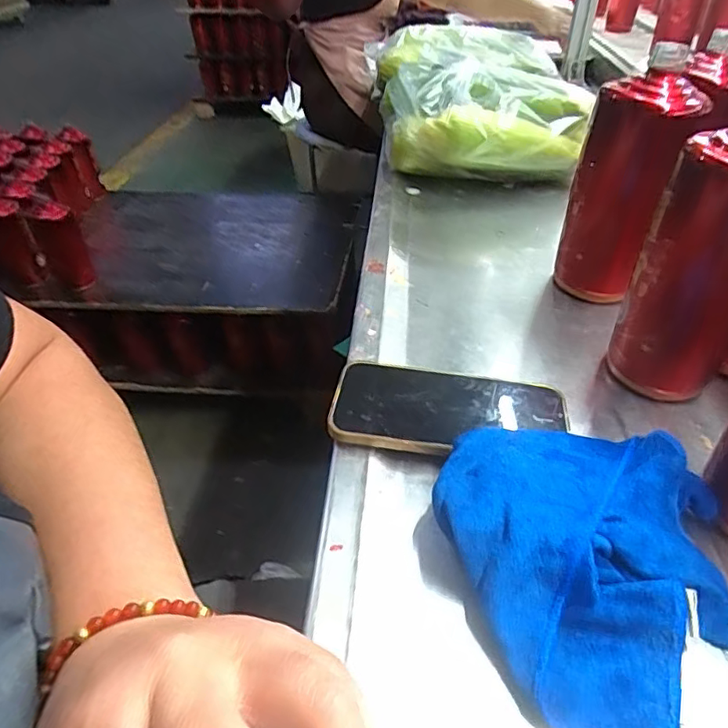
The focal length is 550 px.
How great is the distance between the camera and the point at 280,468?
4.139 feet

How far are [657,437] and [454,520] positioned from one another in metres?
0.142

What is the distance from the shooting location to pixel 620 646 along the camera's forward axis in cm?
25.1

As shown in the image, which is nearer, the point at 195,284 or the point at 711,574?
the point at 711,574

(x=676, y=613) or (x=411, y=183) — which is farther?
(x=411, y=183)

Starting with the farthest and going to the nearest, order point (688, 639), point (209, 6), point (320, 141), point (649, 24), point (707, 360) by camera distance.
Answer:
1. point (209, 6)
2. point (320, 141)
3. point (649, 24)
4. point (707, 360)
5. point (688, 639)

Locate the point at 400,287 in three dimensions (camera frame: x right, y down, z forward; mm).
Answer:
(35, -70, 514)

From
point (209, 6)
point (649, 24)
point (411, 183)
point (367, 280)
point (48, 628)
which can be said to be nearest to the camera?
point (48, 628)

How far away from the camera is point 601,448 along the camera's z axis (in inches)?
12.92

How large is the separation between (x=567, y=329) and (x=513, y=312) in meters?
0.054

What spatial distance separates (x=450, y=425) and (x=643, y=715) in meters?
0.186

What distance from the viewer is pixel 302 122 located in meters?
1.636

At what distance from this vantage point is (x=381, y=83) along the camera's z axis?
0.787 meters

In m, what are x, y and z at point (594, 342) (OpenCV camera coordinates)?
(0.194, -0.018, 0.449)

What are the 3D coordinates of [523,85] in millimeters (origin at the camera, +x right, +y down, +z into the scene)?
(185, -319, 642)

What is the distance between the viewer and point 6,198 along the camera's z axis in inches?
43.88

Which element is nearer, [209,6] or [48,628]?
[48,628]

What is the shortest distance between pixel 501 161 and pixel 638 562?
51.6 cm

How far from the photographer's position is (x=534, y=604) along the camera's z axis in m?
0.251

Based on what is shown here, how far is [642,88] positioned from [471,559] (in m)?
0.359

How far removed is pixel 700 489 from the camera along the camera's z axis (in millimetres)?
302

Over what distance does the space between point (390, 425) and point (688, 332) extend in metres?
0.249

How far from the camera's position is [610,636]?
254 mm
